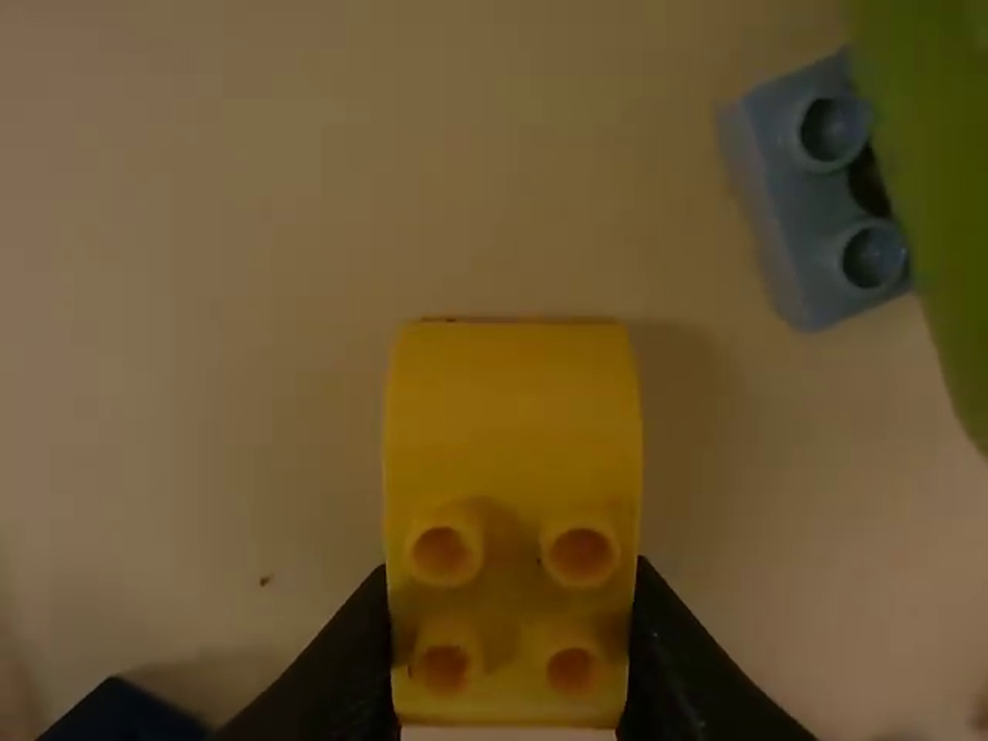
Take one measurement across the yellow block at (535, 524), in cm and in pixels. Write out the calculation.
Real span: about 3.1 cm
Endpoints: (383, 524), (639, 524)
Span in the image = 639 - 383 = 256 px
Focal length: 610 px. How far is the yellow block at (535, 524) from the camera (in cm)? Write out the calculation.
Depth = focal length * real span / span in the image = 610 * 3.1 / 256 = 7.4 cm
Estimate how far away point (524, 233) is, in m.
0.093
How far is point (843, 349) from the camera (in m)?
0.097
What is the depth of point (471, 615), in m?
0.075
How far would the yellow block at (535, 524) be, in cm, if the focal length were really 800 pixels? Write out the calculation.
Depth = focal length * real span / span in the image = 800 * 3.1 / 256 = 9.7 cm
